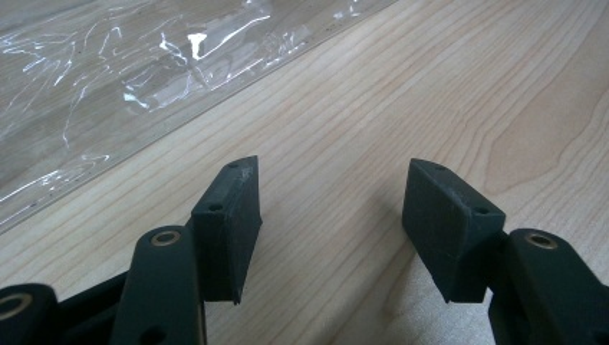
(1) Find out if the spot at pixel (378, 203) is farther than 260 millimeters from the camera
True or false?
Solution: False
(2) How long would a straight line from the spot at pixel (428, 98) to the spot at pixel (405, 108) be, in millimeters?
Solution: Approx. 13 millimeters
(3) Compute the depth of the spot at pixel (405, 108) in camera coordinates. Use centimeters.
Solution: Approx. 13.4 centimeters
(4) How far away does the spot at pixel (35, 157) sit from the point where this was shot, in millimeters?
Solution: Approx. 122 millimeters
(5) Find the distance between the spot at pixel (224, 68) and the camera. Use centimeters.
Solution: Approx. 14.6 centimeters
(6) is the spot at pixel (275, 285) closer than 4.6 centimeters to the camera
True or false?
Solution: False
